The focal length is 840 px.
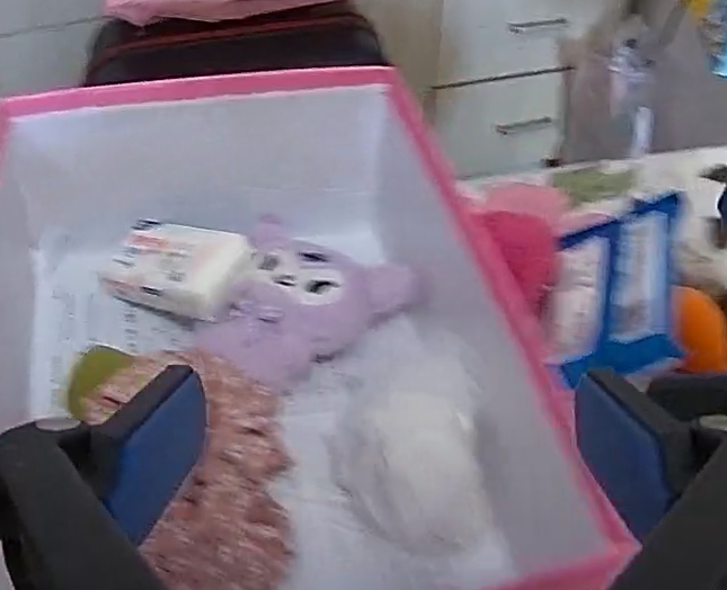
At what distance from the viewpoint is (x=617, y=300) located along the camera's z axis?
40.2 centimetres

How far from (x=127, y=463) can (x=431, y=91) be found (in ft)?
3.905

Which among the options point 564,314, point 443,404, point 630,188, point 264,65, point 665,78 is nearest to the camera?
point 443,404

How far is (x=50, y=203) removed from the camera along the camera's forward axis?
427mm

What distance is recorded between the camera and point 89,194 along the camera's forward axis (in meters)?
0.430

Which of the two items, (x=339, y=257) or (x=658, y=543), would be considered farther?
(x=339, y=257)

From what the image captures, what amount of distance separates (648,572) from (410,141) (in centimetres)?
33.9

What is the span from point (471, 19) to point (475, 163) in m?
0.274

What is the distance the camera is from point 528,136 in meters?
1.378

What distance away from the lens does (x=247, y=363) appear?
0.376 meters

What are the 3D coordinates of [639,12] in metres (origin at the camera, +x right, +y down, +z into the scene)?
(0.441, -0.442, 1.236)

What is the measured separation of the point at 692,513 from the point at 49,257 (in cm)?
41.9

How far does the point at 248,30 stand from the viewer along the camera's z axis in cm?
91.8

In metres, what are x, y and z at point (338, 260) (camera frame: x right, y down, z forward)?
(-0.012, -0.017, 0.417)

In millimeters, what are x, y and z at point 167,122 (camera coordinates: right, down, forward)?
(-99, -86, 411)

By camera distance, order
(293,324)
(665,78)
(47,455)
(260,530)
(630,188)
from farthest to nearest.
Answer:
(665,78) → (630,188) → (293,324) → (260,530) → (47,455)

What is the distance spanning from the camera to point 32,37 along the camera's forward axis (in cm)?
98.0

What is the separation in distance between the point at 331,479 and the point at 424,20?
3.045ft

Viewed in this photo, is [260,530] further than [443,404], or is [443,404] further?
[443,404]

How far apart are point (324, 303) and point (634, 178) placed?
26.2 cm

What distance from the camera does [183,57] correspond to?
2.907 feet

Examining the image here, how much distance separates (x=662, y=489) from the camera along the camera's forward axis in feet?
0.356

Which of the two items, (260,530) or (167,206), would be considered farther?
(167,206)
